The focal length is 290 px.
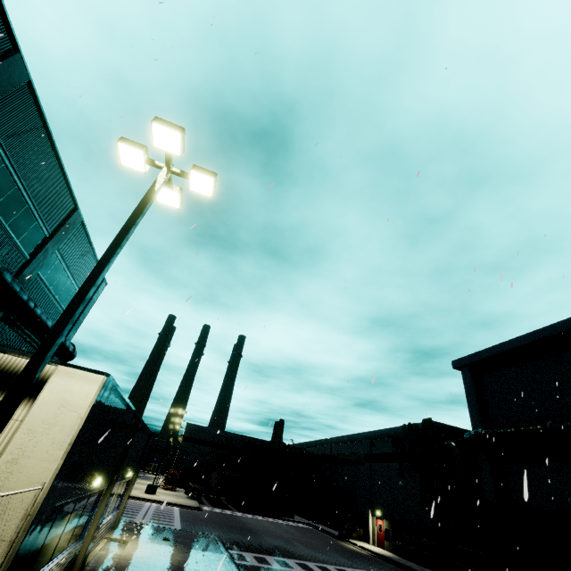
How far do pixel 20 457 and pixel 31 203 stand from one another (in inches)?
520

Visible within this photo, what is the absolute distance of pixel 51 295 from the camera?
1745 centimetres

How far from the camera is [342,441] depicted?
4169 cm

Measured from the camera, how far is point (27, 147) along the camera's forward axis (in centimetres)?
1238

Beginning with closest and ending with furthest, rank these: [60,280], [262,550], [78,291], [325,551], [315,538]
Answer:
[78,291]
[60,280]
[262,550]
[325,551]
[315,538]

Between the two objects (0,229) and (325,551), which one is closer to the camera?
(0,229)

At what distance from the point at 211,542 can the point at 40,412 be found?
18.4 metres

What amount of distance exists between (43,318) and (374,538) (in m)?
36.6

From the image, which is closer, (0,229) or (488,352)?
(0,229)

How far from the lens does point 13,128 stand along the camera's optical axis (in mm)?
11469

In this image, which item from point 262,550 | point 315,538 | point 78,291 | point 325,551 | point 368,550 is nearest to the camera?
point 78,291

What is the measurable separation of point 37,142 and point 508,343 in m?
32.1

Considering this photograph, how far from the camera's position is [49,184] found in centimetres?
1434

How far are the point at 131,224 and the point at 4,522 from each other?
18.3ft

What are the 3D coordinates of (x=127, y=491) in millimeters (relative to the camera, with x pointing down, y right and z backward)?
(12448, -9586, -17281)

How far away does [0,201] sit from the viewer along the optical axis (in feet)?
39.7

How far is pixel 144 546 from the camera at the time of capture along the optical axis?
1433cm

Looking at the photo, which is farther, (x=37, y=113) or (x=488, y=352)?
(x=488, y=352)

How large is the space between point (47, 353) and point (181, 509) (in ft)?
116

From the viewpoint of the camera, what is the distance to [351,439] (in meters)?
39.6

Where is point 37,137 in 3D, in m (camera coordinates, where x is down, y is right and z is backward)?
(-6.57, -11.06, -12.71)

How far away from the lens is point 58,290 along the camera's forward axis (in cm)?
1822

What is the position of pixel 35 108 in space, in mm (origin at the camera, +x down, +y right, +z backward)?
(-7531, -10642, -12141)
